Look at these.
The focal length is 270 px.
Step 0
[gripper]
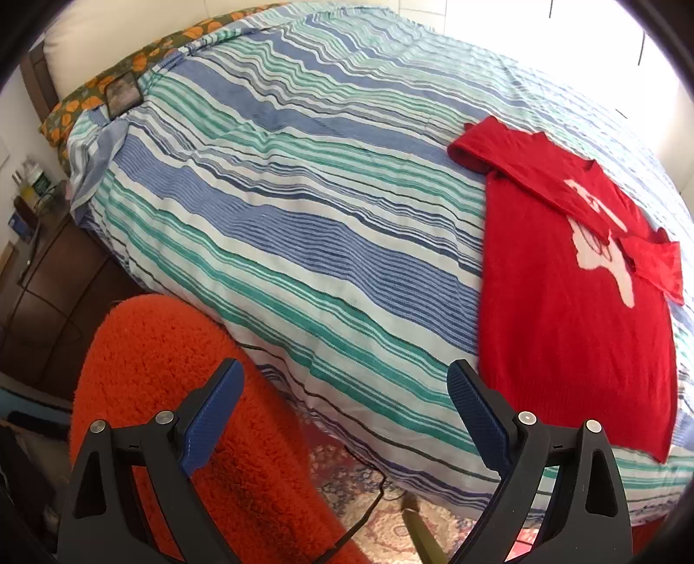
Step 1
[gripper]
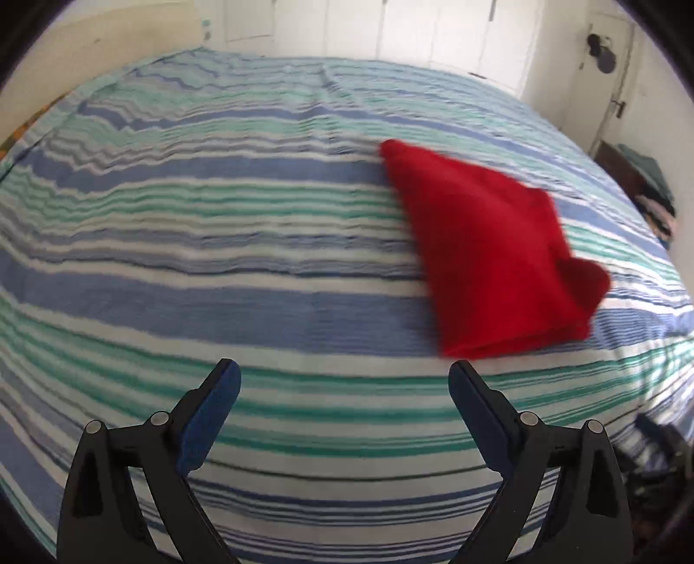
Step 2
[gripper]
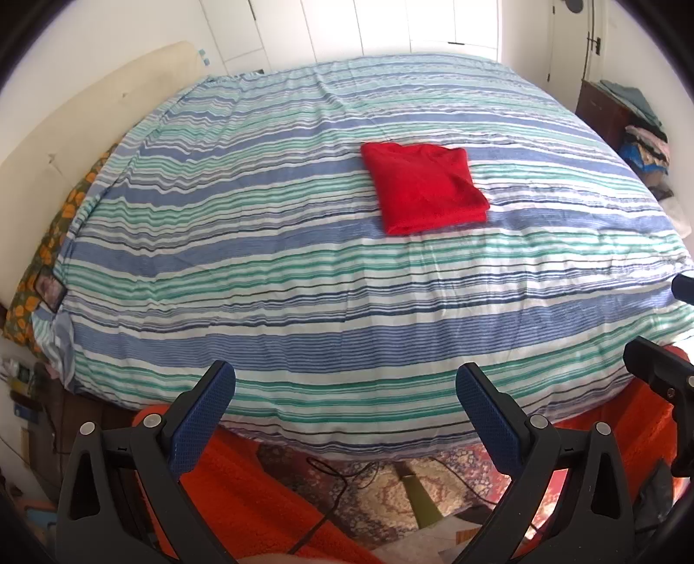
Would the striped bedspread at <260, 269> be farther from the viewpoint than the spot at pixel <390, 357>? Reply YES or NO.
YES
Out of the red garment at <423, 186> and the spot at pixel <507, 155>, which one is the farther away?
The spot at pixel <507, 155>
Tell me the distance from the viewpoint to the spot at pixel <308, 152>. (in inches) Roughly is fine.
23 inches
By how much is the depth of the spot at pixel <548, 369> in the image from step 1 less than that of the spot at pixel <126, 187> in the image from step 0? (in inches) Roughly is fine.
3 inches
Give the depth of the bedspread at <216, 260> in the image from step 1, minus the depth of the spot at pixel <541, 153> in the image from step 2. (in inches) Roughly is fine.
-9 inches
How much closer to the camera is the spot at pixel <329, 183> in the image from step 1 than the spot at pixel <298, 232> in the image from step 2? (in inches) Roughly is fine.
6 inches
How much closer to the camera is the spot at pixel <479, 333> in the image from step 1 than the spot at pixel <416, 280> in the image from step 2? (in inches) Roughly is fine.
7 inches
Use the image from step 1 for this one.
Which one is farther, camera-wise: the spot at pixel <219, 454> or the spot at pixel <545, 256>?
The spot at pixel <545, 256>
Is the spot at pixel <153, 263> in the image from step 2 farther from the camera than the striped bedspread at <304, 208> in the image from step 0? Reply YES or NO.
YES
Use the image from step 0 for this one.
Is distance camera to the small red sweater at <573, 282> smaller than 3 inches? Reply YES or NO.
NO
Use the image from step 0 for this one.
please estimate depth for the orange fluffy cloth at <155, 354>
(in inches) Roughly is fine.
5 inches
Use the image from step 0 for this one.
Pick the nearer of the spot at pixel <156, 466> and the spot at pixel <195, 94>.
The spot at pixel <156, 466>
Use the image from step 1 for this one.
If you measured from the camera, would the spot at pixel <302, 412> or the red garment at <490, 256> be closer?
The spot at pixel <302, 412>
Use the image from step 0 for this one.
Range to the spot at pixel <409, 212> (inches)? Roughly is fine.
9 inches
